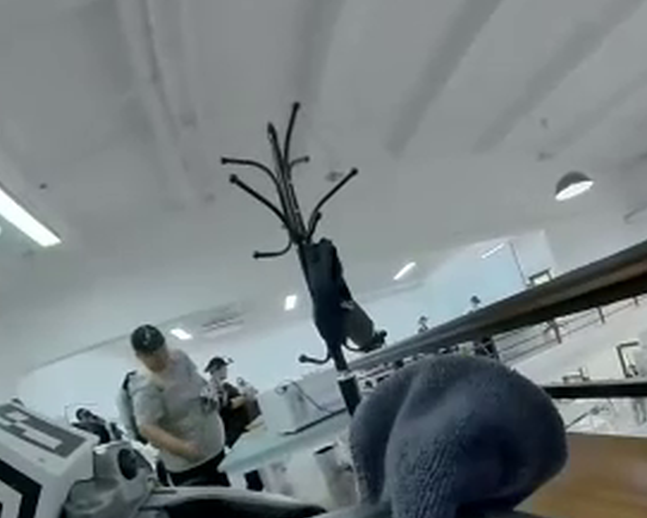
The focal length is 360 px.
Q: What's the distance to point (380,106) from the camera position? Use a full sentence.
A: The estimated depth of point (380,106) from the camera is 4.64 meters.
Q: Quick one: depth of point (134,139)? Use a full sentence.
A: From where the picture was taken, point (134,139) is about 4.04 meters away.
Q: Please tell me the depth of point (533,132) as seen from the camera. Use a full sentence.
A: Relative to the camera, point (533,132) sits at a depth of 5.29 meters.
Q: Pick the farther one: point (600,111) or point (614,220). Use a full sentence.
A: Of point (600,111) and point (614,220), the camera is farther from point (614,220).
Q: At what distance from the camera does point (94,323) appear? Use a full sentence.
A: The z-distance from the camera to point (94,323) is 5.08 meters.
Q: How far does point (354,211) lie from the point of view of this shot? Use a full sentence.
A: Point (354,211) sits 5.41 meters from the camera.
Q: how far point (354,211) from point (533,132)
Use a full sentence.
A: Between point (354,211) and point (533,132), the distance is 3.28 meters.
